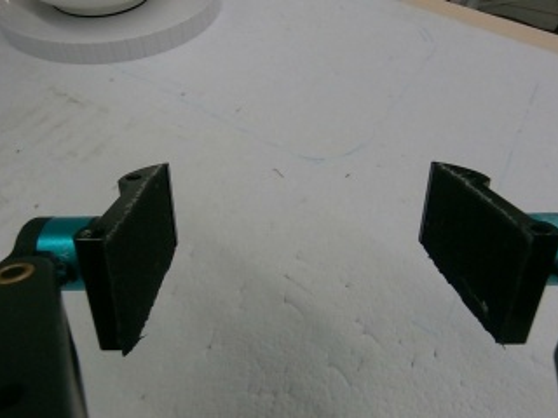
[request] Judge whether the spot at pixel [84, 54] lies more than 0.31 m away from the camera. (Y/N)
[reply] N
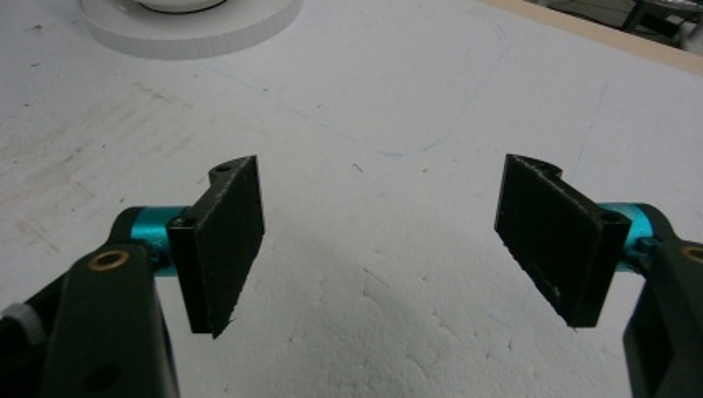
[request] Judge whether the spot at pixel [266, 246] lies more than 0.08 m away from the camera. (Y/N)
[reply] Y
